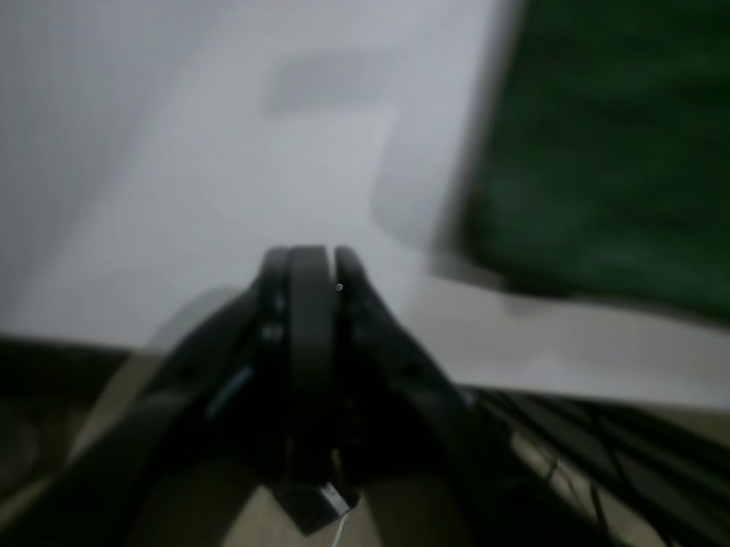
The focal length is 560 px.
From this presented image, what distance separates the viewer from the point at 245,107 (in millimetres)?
136

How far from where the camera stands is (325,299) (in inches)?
3.97

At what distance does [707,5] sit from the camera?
6.13 inches

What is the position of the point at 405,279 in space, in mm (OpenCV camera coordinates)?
(10, 2, 146)

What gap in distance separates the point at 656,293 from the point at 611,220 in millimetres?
23

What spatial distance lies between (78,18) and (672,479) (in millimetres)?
388

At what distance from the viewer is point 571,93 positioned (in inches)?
5.92

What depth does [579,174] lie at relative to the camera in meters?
0.151

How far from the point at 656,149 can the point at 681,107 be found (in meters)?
0.012

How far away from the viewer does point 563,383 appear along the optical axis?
0.513 feet

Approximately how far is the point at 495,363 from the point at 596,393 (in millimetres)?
31

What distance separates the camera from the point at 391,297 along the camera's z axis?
145mm

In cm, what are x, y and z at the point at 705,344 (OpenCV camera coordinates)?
(9.2, 2.0, 16.2)

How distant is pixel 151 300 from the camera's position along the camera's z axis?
13.4 centimetres

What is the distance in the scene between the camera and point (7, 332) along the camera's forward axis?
12.8 cm

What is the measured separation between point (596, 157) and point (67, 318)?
0.454ft

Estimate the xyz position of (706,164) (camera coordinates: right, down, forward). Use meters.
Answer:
(0.088, -0.028, 0.159)
